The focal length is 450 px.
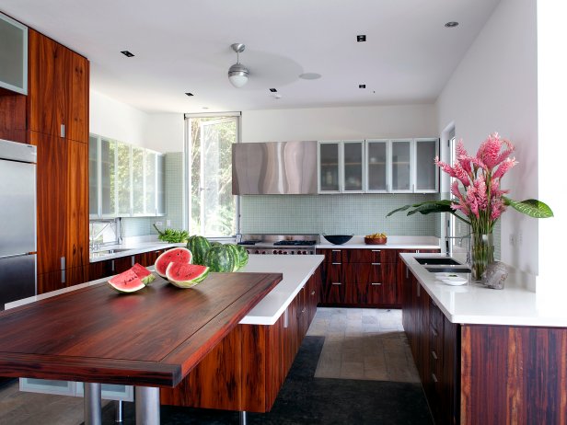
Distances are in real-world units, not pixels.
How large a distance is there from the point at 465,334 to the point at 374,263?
4037 mm

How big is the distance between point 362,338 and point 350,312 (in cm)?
126

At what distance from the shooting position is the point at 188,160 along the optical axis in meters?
6.91

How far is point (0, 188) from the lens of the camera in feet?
10.8

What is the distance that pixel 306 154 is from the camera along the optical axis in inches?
245

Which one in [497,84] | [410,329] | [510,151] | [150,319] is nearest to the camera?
[150,319]

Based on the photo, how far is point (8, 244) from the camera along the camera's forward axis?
11.0ft

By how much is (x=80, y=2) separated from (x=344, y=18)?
6.43 feet

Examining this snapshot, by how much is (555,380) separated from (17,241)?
3570 millimetres

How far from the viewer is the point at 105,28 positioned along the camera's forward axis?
365cm

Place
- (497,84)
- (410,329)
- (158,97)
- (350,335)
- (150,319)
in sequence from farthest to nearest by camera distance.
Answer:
(158,97) > (350,335) > (410,329) > (497,84) > (150,319)

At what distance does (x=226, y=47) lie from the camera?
409 centimetres

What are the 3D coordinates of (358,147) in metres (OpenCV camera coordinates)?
(1.03, -0.89, 6.13)

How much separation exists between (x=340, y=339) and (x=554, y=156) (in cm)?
272

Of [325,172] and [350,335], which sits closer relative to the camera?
[350,335]

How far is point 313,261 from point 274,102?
308 cm

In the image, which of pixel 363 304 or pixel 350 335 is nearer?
pixel 350 335

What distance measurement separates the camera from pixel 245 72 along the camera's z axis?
13.5ft

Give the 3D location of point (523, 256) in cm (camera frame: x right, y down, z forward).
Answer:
(145, 26, 270)

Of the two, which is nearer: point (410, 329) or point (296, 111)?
point (410, 329)

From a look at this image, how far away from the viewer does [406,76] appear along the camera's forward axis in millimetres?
5012

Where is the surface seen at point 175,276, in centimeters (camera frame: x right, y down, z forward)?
(-48, 28, 197)

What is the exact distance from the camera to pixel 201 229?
693 cm
